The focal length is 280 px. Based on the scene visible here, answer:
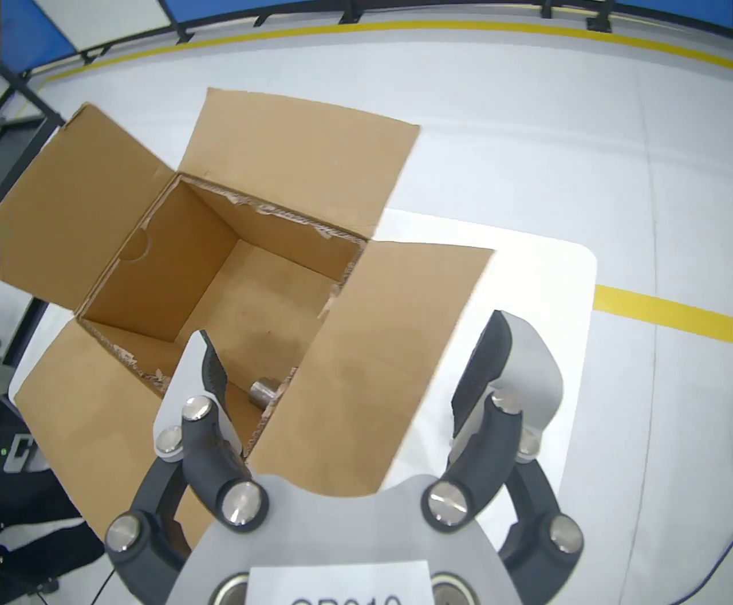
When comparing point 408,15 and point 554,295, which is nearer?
point 554,295

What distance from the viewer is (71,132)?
29.2 centimetres

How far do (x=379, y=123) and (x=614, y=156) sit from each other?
1.436 m

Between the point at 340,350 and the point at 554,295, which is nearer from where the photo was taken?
the point at 340,350

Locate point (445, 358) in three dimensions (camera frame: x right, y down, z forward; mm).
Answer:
(124, 75, 388)

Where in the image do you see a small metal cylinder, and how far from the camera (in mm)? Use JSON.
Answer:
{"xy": [264, 392], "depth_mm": 370}

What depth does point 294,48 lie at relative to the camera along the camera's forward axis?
1.774 metres

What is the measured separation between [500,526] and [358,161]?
1.435 feet

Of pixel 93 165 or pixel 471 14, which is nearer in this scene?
pixel 93 165

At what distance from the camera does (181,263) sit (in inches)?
17.02

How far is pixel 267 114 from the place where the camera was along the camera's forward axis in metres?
0.327

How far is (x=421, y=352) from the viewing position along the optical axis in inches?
8.18

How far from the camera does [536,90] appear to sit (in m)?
1.284

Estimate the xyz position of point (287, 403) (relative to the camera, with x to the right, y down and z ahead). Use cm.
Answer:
(-5.8, 8.2, 23.7)

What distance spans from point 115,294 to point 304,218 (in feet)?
0.926

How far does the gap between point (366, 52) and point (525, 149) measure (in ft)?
3.892

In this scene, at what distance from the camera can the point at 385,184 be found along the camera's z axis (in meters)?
0.275

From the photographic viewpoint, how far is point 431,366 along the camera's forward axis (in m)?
0.202
